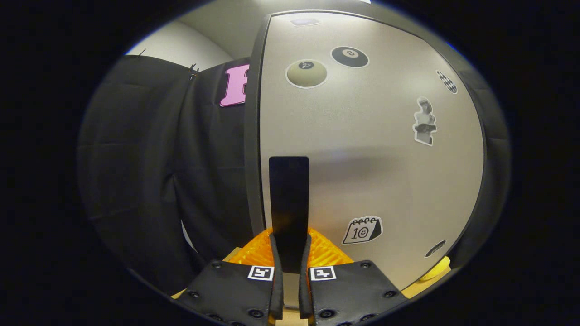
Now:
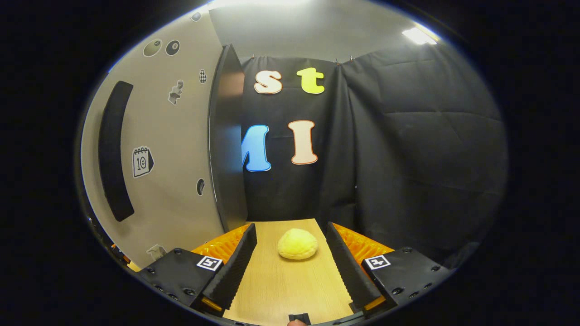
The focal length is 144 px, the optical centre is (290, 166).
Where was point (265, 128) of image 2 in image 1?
hidden
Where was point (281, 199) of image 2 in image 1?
hidden
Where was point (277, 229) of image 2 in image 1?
hidden
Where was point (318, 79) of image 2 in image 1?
hidden
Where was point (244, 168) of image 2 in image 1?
hidden
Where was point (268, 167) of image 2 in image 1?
hidden
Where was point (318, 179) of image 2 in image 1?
hidden
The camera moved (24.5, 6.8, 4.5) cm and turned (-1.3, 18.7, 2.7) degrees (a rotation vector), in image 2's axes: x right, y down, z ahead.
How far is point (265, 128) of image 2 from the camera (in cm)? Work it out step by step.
Same point in image 1: hidden, so can't triangulate
Estimated depth: about 82.5 cm
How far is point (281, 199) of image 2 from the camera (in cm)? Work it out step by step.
Same point in image 1: hidden, so can't triangulate
Estimated depth: about 89.1 cm
